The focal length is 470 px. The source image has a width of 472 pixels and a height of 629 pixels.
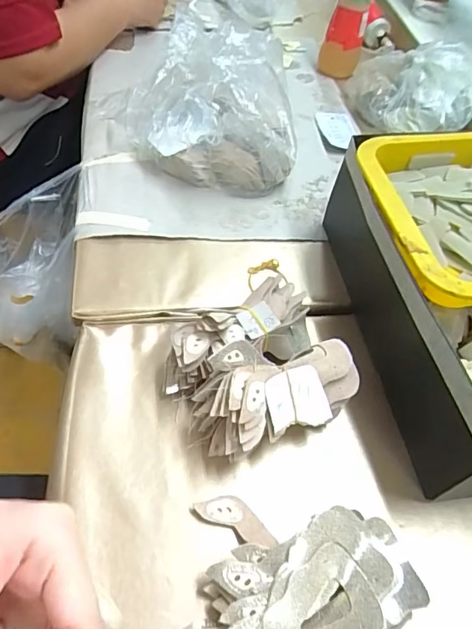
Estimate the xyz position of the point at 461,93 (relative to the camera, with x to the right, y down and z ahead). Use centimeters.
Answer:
(30.4, -29.9, 65.8)

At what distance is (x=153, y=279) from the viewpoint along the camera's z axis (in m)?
0.479

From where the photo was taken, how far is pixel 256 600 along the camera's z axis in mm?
301

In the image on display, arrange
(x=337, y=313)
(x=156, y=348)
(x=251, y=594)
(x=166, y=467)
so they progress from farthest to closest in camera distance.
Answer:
(x=337, y=313) > (x=156, y=348) > (x=166, y=467) > (x=251, y=594)

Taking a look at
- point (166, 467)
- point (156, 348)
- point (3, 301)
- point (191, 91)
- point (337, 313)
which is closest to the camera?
point (166, 467)

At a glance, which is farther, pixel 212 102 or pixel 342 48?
pixel 342 48

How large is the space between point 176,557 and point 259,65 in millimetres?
534

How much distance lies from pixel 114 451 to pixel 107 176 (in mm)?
347

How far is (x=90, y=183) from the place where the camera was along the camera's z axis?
1.827 feet

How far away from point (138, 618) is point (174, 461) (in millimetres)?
111

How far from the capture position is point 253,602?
0.986 feet

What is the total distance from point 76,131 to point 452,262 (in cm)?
72.1

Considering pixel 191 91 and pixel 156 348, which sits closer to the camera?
pixel 156 348

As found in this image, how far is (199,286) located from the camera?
1.589 ft

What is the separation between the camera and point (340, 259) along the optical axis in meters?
0.519

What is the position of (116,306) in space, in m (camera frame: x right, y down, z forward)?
(-0.117, -0.008, 0.457)

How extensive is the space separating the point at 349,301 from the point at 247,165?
0.193 m

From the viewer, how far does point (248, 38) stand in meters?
0.578

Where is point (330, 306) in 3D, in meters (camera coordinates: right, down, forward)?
(0.098, -0.008, 0.493)

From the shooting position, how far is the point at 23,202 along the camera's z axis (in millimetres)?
590

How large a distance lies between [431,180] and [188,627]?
445mm

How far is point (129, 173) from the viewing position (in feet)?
1.920
